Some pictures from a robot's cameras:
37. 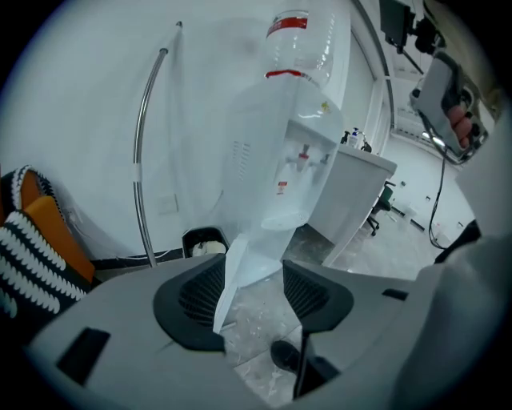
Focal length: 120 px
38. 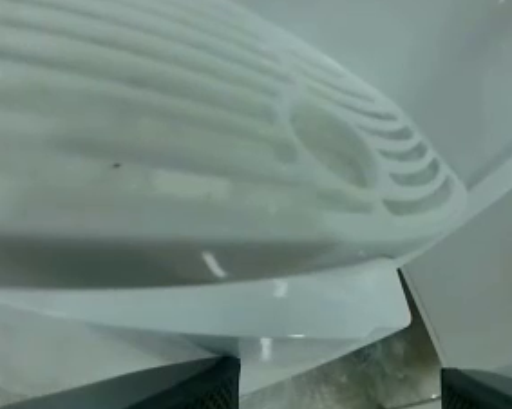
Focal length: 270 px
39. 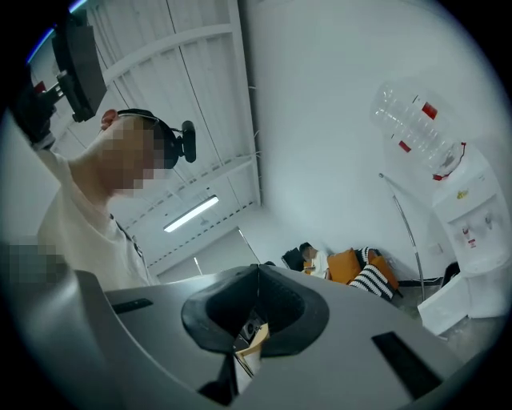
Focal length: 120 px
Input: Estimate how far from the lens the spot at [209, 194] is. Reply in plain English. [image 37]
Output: Roughly 0.52 m from the viewpoint.
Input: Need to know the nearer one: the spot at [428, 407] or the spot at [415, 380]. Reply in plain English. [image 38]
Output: It's the spot at [428, 407].
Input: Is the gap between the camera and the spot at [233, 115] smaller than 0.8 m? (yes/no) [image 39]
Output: no
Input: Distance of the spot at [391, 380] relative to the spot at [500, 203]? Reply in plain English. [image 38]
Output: Roughly 0.47 m.
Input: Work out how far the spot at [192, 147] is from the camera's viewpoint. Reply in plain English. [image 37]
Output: 0.39 m.
